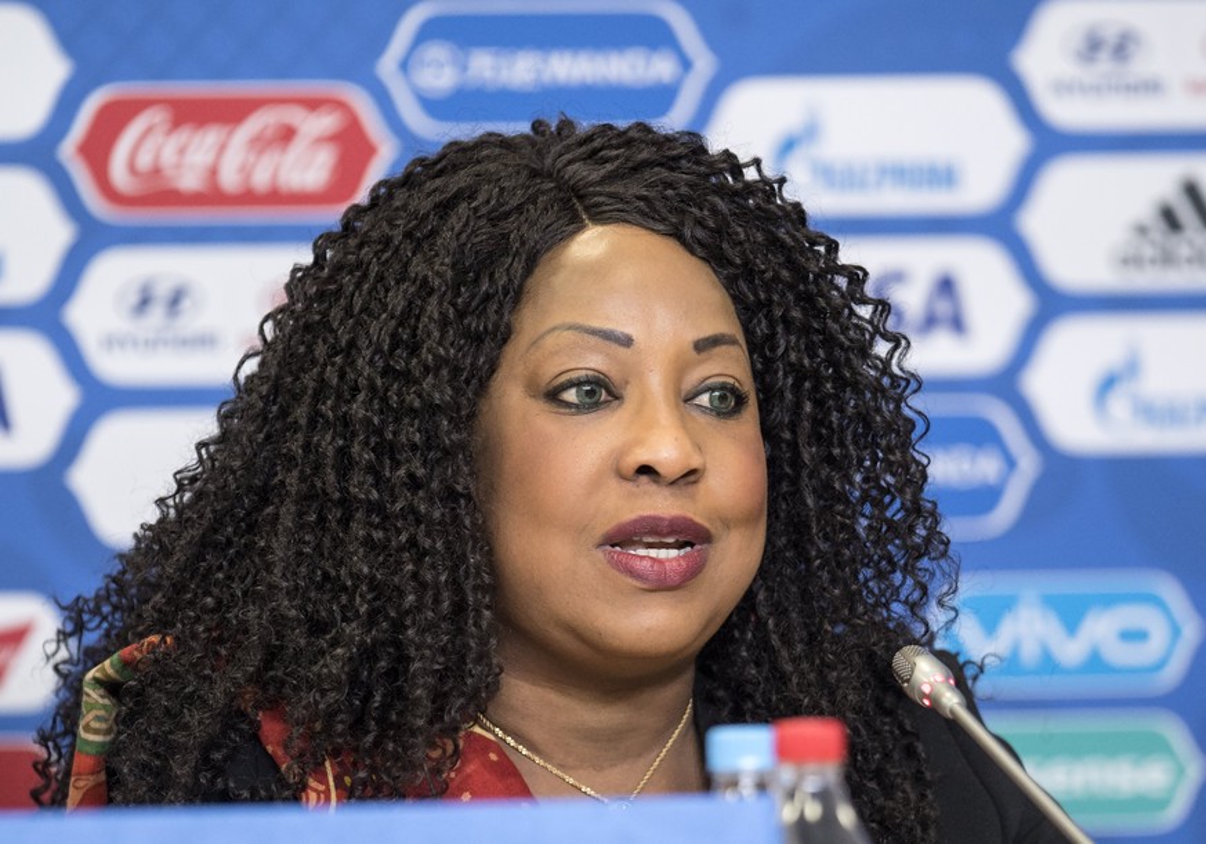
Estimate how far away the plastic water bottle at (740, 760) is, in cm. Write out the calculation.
Endpoints: (740, 724), (740, 797)
Physical size ≈ 2.6 cm
Apparent size = 797 − 724 = 73 px
Focal length ≈ 5740 px
Distance from the camera = focal length × physical size / apparent size = 5740 × 2.6 / 73 = 204.4 cm
